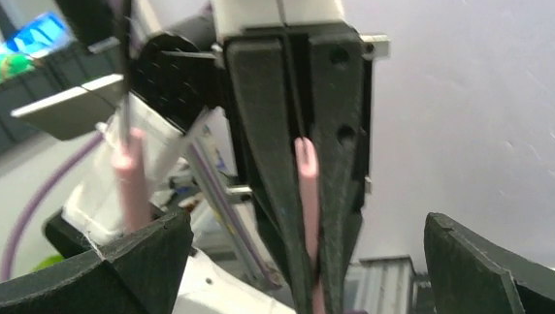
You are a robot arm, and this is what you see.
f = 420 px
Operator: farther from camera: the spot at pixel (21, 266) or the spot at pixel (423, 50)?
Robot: The spot at pixel (21, 266).
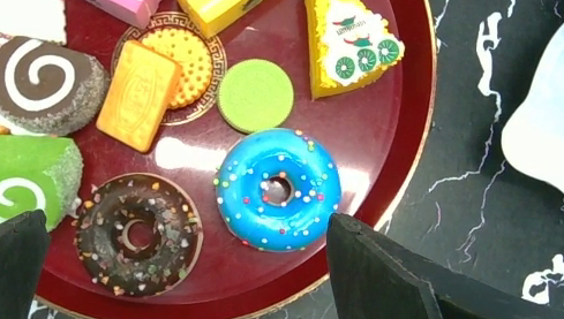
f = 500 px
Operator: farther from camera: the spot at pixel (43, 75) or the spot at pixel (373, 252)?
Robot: The spot at pixel (43, 75).
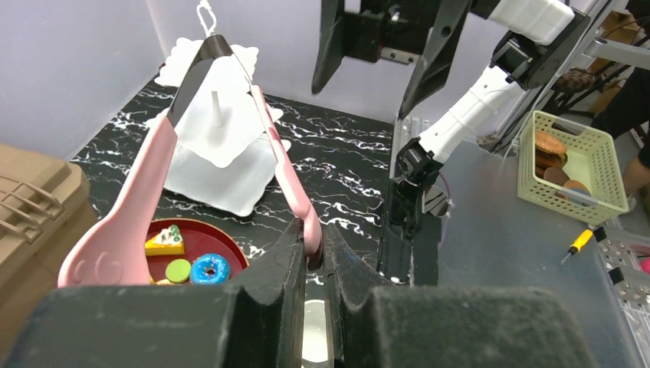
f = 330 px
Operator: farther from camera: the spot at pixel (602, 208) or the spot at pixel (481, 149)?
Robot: The spot at pixel (481, 149).
